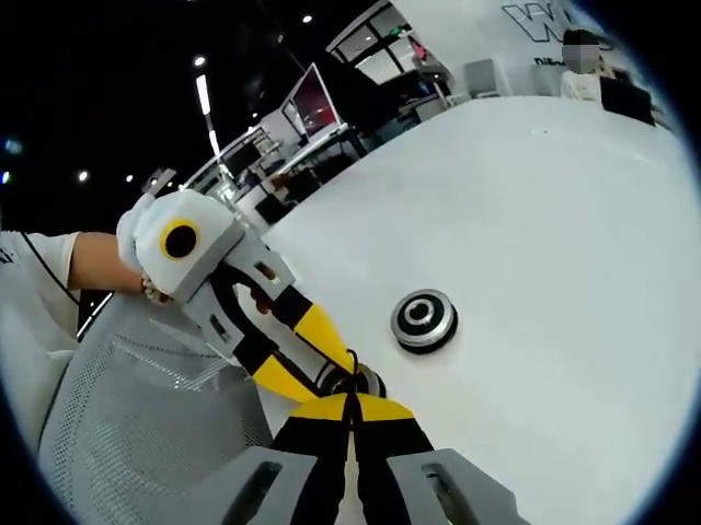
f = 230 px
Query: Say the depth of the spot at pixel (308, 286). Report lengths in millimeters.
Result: That's 270 millimeters.
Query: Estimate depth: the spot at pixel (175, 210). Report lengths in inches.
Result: Its depth is about 4.3 inches.
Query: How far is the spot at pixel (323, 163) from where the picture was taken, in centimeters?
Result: Around 244.2 centimeters.
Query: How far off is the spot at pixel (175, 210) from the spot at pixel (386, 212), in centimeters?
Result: Roughly 25.3 centimeters.
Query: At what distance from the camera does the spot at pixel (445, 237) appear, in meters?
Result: I'd estimate 0.208 meters.
